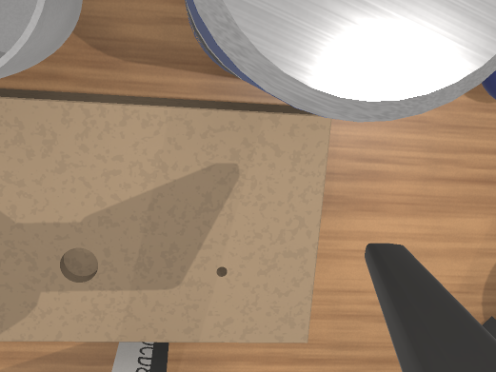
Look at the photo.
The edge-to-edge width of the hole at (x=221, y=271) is 0.4 cm.
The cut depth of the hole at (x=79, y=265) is 0.5 cm.
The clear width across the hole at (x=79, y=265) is 1.4 cm.
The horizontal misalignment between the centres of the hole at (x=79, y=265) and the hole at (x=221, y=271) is 5.3 cm.
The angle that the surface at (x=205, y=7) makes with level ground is 45 degrees.
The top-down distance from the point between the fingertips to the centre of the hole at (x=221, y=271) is 4.2 cm.
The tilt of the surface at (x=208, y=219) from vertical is 90 degrees.
